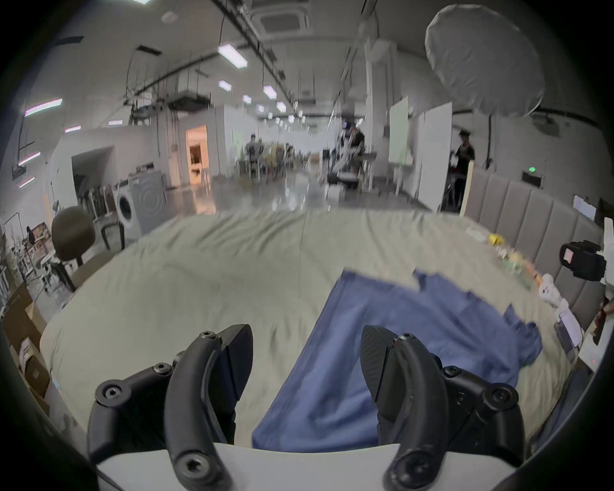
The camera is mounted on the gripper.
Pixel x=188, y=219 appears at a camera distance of 91.6 centimetres.
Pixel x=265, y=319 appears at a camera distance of 34.4 centimetres.
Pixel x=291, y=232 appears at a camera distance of 70.8 centimetres.
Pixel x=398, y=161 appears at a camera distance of 343.0 centimetres.
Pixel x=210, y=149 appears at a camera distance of 577.4 centimetres.
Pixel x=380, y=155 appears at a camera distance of 483.7 centimetres.
